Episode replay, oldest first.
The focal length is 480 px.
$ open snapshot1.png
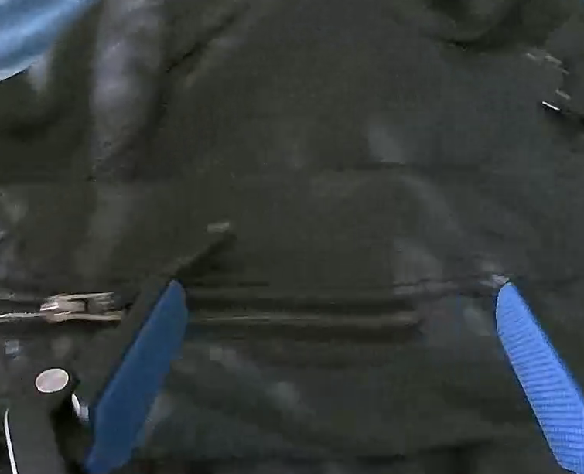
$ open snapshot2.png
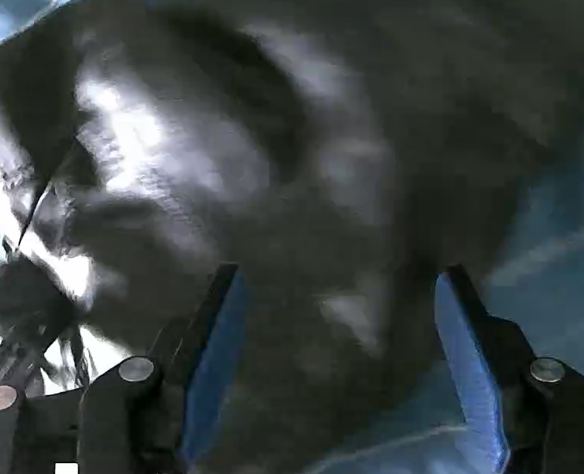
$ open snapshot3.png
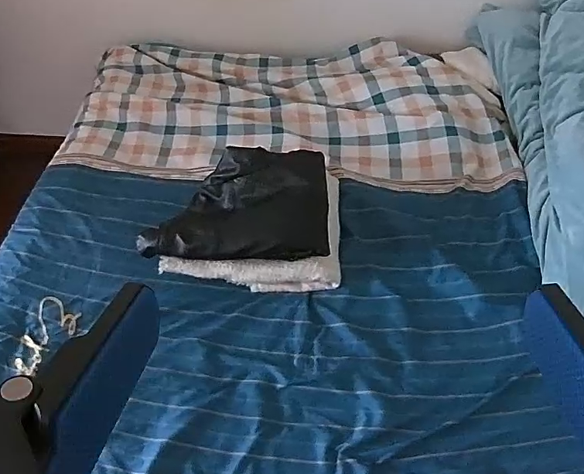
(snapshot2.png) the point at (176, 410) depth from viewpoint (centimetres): 7.8
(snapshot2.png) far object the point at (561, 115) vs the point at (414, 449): point at (414, 449)
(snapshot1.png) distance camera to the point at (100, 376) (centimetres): 7.5
